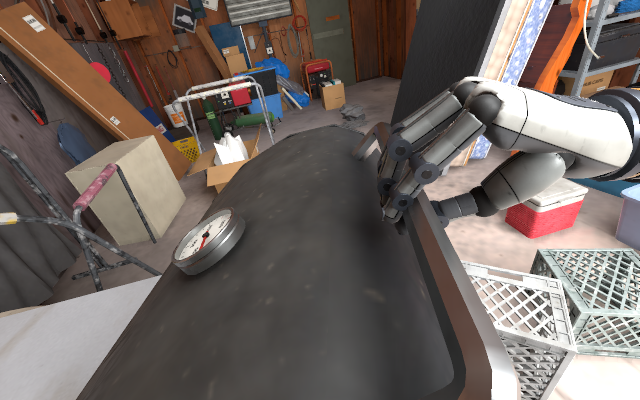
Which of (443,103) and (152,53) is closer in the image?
(443,103)

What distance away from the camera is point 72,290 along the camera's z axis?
1.99 metres

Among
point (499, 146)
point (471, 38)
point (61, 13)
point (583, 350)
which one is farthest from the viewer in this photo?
point (61, 13)

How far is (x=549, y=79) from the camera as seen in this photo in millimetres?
2021

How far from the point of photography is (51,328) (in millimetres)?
760

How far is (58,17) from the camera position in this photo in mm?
3017

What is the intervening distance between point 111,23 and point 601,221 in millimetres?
6296

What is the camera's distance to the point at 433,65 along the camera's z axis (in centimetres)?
241.1

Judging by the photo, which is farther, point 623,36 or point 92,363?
point 623,36

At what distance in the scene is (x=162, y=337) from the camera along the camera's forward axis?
198 millimetres

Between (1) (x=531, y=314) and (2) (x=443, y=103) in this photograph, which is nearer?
(2) (x=443, y=103)

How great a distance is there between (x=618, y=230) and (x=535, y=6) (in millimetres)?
1621

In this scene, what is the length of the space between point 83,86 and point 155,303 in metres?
3.40

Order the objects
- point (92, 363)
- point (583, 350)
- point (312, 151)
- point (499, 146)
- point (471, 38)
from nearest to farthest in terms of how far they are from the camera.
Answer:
point (499, 146), point (312, 151), point (92, 363), point (583, 350), point (471, 38)

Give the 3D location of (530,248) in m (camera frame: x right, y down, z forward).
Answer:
(1.241, 0.286, 1.604)

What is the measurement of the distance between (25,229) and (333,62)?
597.1cm

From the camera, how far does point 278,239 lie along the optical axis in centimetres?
23.3

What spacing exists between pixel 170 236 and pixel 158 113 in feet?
14.17

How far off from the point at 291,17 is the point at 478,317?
6819mm

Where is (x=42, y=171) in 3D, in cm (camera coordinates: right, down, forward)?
(-230.6, -23.7, 226.1)

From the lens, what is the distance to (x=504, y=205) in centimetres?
17.8

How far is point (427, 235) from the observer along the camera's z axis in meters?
0.16

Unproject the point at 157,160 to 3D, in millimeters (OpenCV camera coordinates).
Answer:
(-1514, -368, 2535)
